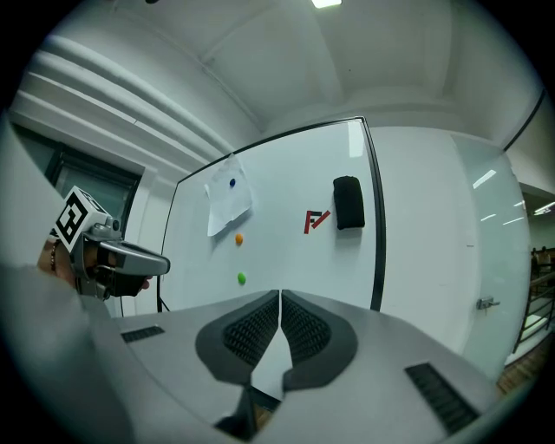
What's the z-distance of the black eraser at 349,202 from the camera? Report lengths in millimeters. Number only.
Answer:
238
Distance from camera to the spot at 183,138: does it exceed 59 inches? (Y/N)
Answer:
N
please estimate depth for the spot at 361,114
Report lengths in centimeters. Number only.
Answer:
118.7
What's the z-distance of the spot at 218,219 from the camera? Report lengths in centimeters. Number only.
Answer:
45.5
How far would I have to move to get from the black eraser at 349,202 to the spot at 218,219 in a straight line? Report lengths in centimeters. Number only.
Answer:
42.0
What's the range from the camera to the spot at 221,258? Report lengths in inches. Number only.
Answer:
16.7
